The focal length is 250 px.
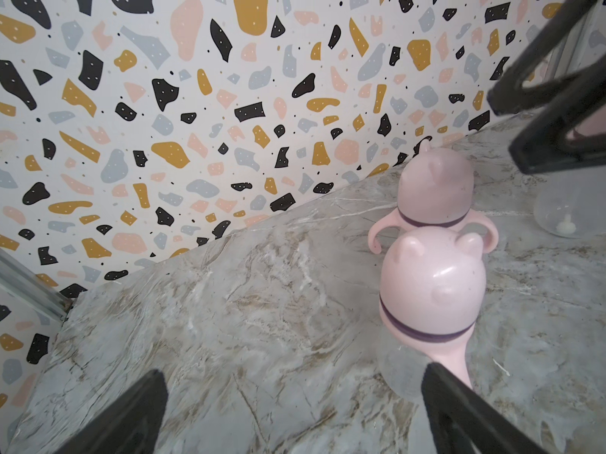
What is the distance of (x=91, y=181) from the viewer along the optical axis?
430 millimetres

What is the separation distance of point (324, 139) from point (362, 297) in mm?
319

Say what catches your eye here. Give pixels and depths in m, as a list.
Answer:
- capped baby bottle (431, 290): 0.169 m

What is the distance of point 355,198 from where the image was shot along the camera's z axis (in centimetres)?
54.0

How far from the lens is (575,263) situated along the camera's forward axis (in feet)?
1.126

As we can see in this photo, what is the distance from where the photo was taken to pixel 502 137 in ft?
1.900

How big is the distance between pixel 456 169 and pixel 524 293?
204mm

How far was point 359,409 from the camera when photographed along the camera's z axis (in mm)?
273

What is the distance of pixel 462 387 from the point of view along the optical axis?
0.079 meters

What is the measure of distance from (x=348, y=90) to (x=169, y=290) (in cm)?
49.4

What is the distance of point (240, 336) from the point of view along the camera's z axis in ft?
1.188

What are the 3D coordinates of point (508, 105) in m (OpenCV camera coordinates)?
(0.113, -0.063, 0.149)

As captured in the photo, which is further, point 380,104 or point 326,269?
point 380,104

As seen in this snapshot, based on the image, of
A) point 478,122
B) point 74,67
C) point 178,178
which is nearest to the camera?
point 74,67

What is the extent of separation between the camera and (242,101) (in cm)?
45.0

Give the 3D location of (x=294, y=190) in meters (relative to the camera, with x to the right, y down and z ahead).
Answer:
(-0.022, -0.077, 0.578)

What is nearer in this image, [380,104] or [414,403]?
[414,403]

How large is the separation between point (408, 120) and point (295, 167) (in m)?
0.267
